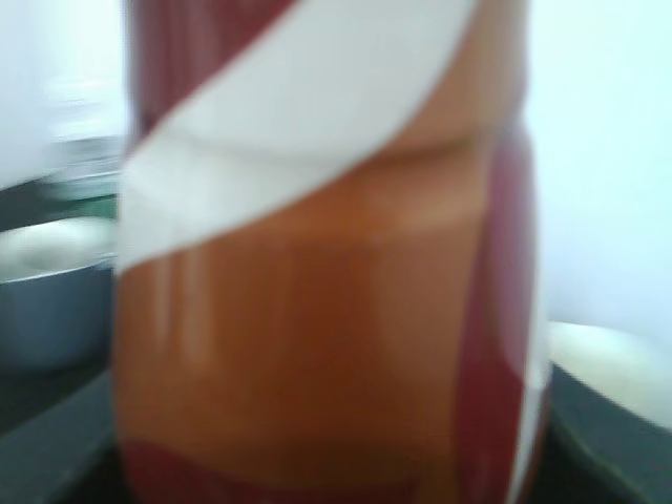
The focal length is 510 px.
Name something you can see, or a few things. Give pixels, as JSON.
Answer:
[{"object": "coffee bottle", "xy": [324, 274]}]

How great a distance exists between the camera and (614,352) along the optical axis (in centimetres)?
34.7
